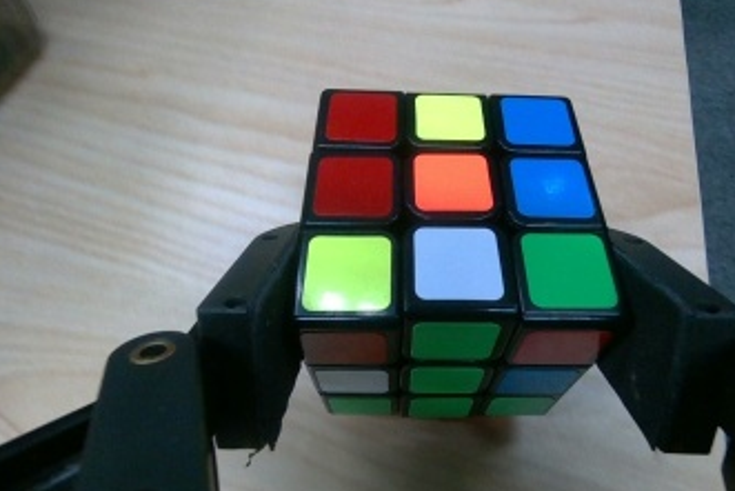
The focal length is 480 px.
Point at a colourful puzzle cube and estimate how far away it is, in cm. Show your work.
Position in the image: (460, 303)
Endpoints: (302, 250), (610, 260)
Apparent size = sqrt((610 - 302)^2 + (260 - 250)^2) = 308 px
Actual size ≈ 5.0 cm
Depth = focal length * actual size / apparent size = 480 * 5.0 / 308 = 7.8 cm
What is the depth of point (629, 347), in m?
0.077
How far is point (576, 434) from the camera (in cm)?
12.9
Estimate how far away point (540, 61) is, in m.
0.213
